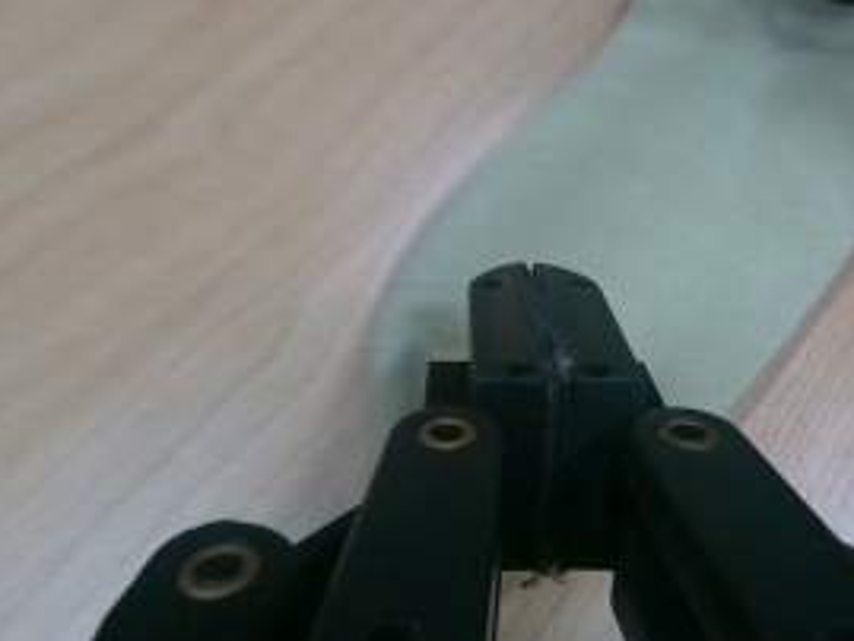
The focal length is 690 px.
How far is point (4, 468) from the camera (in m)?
0.132
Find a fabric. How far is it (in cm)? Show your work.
Position in the image: (693, 182)
Opposite edges: (550, 104), (782, 339)
Apparent size = sqrt((782 - 550)^2 + (339 - 104)^2) = 330 px
Actual size: about 7.7 cm
Depth = focal length * actual size / apparent size = 690 * 7.7 / 330 = 16.1 cm
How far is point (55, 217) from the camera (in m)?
0.158
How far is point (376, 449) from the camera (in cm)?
13.3
